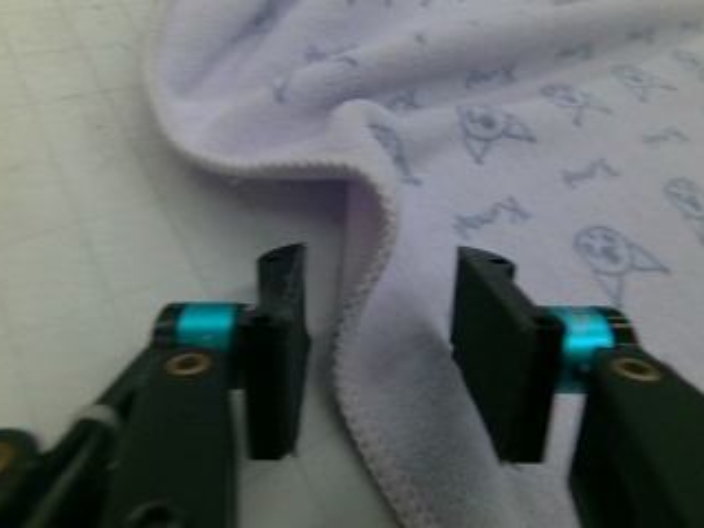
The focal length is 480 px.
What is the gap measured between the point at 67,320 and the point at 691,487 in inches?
4.24

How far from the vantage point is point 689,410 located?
64 mm

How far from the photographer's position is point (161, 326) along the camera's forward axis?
0.246 ft

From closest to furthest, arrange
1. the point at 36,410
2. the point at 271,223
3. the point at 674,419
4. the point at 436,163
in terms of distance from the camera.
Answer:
the point at 674,419 → the point at 36,410 → the point at 271,223 → the point at 436,163

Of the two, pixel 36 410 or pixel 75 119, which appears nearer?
pixel 36 410

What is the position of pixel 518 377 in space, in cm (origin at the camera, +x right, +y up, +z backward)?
(2.6, -1.8, -7.5)

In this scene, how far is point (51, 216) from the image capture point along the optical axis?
0.111 meters

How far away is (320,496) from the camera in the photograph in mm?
91

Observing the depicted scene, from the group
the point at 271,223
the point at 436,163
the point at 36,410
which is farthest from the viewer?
the point at 436,163

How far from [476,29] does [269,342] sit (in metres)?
0.161

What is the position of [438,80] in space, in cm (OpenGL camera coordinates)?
(3.1, 6.7, -17.5)

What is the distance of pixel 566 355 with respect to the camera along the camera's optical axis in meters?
0.075

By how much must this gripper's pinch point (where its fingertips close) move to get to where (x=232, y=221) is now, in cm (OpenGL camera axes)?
(-3.7, 1.7, -0.7)

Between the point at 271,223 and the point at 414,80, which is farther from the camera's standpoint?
the point at 414,80

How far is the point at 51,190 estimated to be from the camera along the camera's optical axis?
0.377 ft

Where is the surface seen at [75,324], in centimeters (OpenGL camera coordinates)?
(-5.8, -1.3, -9.8)

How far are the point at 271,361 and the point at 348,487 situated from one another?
3.5cm

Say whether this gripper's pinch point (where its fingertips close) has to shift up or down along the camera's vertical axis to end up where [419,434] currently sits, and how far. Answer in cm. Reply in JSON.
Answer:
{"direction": "down", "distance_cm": 2.6}

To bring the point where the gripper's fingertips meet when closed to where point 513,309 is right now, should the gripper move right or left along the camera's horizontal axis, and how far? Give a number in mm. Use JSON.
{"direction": "right", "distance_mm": 20}

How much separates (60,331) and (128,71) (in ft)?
0.295

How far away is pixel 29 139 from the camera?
0.123 metres

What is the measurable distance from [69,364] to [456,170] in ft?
0.389

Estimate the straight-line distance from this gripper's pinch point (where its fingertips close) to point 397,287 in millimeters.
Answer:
5

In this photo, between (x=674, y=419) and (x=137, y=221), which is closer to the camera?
(x=674, y=419)

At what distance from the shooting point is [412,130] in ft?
0.495

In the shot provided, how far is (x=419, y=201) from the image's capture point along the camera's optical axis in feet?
0.448

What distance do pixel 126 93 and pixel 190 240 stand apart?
5.8cm
